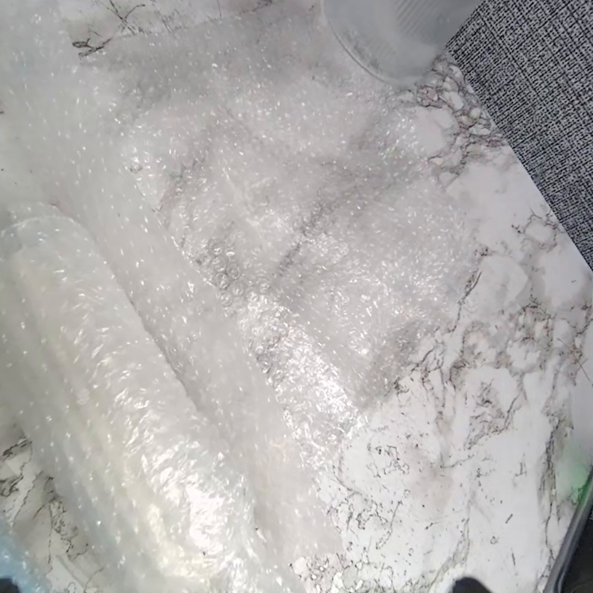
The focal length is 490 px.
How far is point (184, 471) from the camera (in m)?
0.20
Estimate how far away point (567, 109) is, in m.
0.57
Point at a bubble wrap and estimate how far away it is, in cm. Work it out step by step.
Location: (131, 448)
Edge pixels: (80, 527), (224, 439)
Size in pixels = √((224 - 80)² + (527 - 439)²) = 169 px
Actual size ≈ 7.1 cm
Depth = focal length × actual size / size in pixels = 490 × 7.1 / 169 = 20.6 cm
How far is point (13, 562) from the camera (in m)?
0.19
